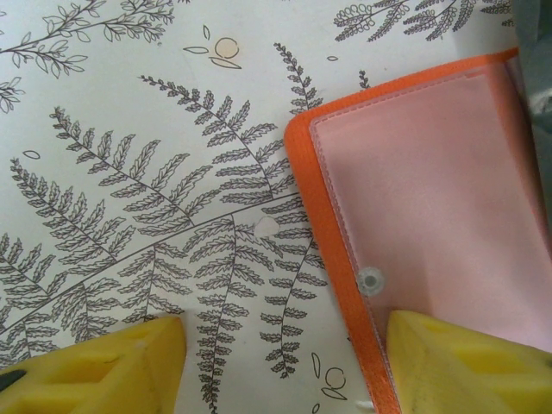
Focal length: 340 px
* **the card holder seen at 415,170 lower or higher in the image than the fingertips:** Higher.
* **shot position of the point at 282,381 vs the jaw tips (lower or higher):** Lower.
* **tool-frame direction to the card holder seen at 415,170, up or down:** Up.
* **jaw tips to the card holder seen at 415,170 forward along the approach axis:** 2.3 cm.
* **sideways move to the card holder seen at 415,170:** Right 3.8 cm.
